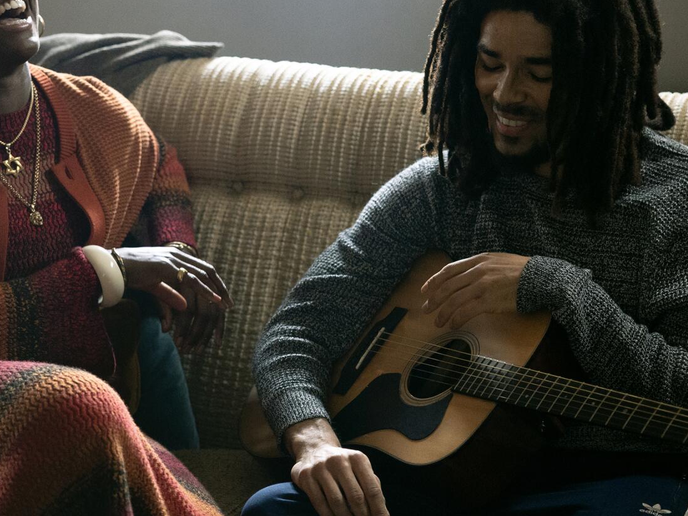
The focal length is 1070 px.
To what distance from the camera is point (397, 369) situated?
4.80ft

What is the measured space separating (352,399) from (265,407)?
0.12 metres

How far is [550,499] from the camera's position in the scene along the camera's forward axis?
1.34m

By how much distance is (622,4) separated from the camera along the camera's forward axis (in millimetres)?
1399

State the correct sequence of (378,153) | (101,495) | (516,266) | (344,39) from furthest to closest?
(344,39) > (378,153) > (516,266) > (101,495)

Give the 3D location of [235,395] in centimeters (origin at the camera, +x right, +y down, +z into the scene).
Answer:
(-18, 23, 178)

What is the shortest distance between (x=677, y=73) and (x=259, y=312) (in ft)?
4.51

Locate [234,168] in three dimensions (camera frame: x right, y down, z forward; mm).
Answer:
(-199, -163, 1932)

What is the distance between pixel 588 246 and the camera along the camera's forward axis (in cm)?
143

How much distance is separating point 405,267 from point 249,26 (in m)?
1.49

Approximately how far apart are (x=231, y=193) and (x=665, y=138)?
2.53 ft

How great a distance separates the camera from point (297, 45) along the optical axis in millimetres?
2859

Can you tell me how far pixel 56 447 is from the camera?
1.14 m

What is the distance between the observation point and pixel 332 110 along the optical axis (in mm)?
1904

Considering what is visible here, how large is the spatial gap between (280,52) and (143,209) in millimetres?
1278

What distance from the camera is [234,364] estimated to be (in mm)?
1784

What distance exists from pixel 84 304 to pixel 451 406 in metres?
0.49

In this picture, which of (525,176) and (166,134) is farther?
(166,134)

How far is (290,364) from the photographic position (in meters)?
1.49

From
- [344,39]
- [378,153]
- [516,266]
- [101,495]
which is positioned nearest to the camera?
[101,495]

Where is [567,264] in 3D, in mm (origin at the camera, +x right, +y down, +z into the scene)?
(276, 7, 1362)

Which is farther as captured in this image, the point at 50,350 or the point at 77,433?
the point at 50,350

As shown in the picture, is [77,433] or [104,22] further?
[104,22]
